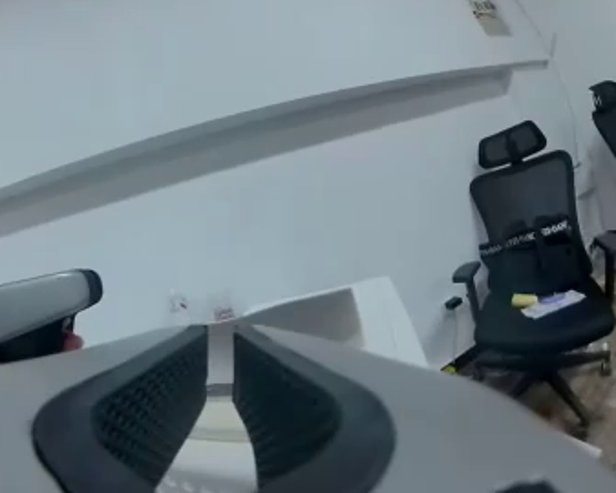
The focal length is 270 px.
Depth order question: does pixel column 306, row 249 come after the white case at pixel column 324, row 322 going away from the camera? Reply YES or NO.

YES

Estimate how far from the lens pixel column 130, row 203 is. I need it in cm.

92.8 centimetres

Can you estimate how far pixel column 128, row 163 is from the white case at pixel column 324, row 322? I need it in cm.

106.5 centimetres

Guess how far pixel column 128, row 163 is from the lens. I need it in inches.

36.1 inches

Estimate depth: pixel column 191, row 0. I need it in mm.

826 millimetres

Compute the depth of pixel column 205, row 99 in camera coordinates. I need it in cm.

87.2 centimetres

